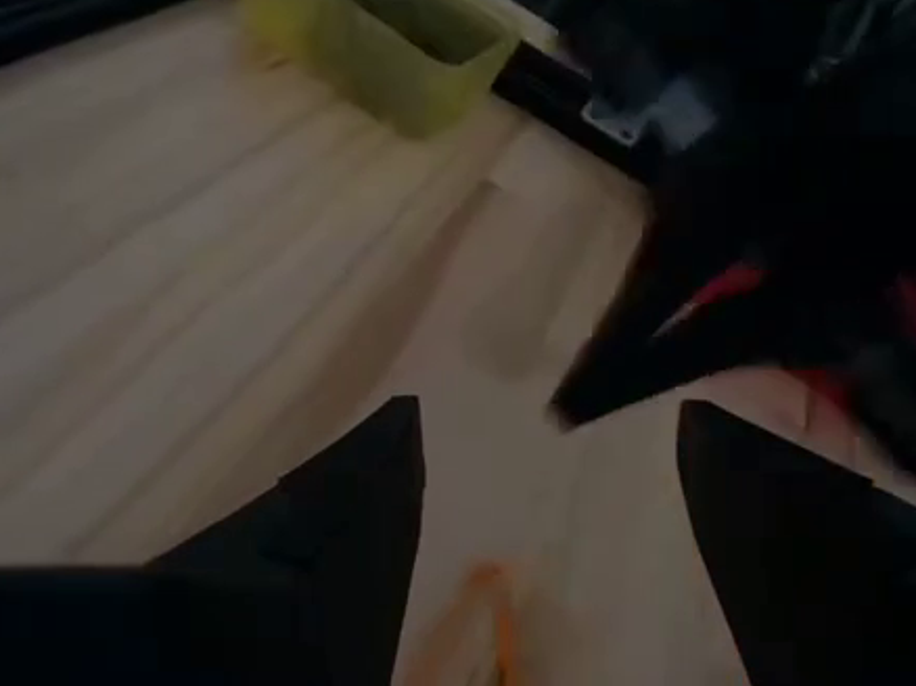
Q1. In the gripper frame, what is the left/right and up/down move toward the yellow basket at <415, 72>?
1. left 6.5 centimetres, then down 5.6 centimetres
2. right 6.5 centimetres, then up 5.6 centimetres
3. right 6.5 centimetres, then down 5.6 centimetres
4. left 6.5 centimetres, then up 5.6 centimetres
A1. 4. left 6.5 centimetres, then up 5.6 centimetres

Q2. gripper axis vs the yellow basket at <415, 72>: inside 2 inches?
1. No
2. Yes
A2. 1. No

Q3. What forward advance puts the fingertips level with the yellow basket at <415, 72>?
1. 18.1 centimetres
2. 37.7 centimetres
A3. 2. 37.7 centimetres

